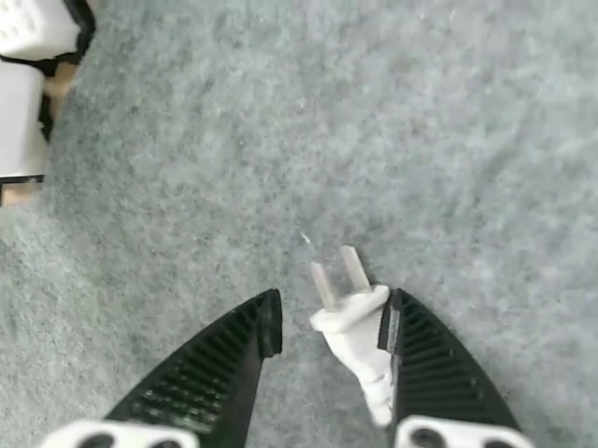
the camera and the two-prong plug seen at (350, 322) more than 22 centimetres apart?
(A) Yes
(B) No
B
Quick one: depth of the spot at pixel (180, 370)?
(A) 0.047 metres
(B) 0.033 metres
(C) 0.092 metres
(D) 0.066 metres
C
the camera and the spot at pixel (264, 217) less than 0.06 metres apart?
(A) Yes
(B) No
B
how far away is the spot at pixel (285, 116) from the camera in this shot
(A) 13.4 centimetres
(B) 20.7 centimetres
A
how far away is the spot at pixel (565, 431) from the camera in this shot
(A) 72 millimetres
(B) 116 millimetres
B
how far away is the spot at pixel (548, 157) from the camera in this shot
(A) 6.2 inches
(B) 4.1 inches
B
